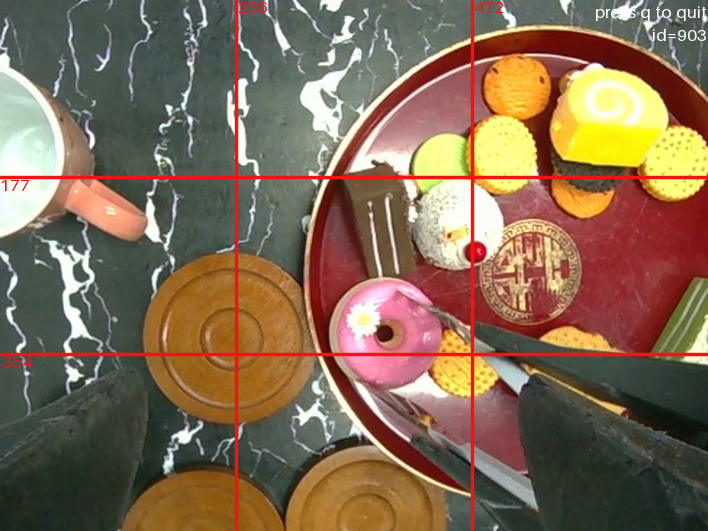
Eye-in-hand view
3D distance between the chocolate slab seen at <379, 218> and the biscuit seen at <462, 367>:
0.115 metres.
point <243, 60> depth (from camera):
0.392 metres.
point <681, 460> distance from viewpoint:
0.090 metres.
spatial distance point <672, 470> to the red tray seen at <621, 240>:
0.370 metres.
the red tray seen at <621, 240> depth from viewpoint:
0.425 metres.
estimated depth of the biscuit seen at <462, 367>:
0.406 metres.
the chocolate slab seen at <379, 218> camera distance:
0.369 metres.
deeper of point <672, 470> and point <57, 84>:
Point <57, 84>.
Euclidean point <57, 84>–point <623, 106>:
0.335 metres.
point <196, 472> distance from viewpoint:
0.396 metres.
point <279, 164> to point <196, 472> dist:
0.204 metres.
